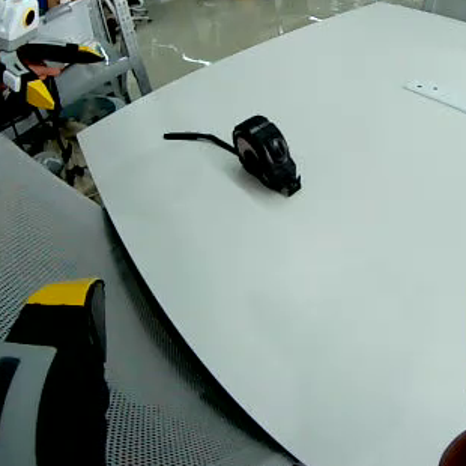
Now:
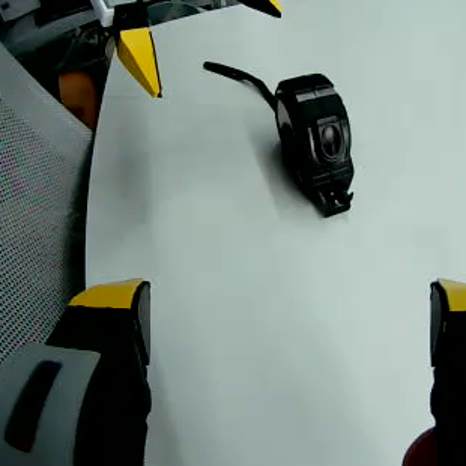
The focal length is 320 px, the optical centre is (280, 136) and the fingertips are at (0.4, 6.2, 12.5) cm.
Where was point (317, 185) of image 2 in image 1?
[279, 179]
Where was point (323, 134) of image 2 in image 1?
[273, 146]
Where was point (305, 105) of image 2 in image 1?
[257, 134]
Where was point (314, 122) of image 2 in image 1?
[266, 141]
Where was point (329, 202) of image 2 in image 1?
[288, 187]
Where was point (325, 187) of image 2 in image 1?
[283, 178]
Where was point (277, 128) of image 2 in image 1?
[238, 157]
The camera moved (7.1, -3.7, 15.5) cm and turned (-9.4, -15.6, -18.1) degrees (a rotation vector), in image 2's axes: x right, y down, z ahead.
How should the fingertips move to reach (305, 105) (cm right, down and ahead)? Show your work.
Same point in image 1: (257, 134)
Lens distortion: small
Corrected for the turn = (257, 134) rotated by (9.4, 15.6, 18.1) degrees = (354, 88)
Parallax in x = 354 - 305 = 49 px
Pixels from centre = 354 - 280 = 74 px
Depth = (focal length * move right - pixels from centre * move ahead) / parallax = (320 * 7.1 - 74 * 15.5) / 49 = (2272 - 1147) / 49 = 1125 / 49 = 23.0 cm
Right of the camera = (x - centre x) * depth / focal length = (305 - 280) * 23.0 / 320 = 1.8 cm
Down from the camera = (y - centre y) * depth / focal length = (105 - 136) * 23.0 / 320 = -2.2 cm
Offset = (right, down, depth) - fingertips = (1.8, -2.2, 23.0) - (0.4, 6.2, 12.5) = (1.4, -8.4, 10.5) cm
Between the fingers? no
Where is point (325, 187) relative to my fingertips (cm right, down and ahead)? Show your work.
Same point in image 1: (283, 178)
Lens distortion: small
Corrected for the turn = (283, 178) rotated by (9.4, 15.6, 18.1) degrees = (365, 139)
Parallax in y = 139 - 187 = -48 px
Pixels from centre = 139 - 136 = 3 px
Depth = (focal length * move down - pixels from centre * move ahead) / parallax = (320 * (-3.7) - 3 * 15.5) / (-48) = (-1184 - 46.5) / (-48) = -1230.5 / (-48) = 25.6 cm
Right of the camera = (x - centre x) * depth / focal length = (325 - 280) * 25.6 / 320 = 3.6 cm
Down from the camera = (y - centre y) * depth / focal length = (187 - 136) * 25.6 / 320 = 4.1 cm
Offset = (right, down, depth) - fingertips = (3.6, 4.1, 25.6) - (0.4, 6.2, 12.5) = (3.2, -2.1, 13.1) cm
Between the fingers? no
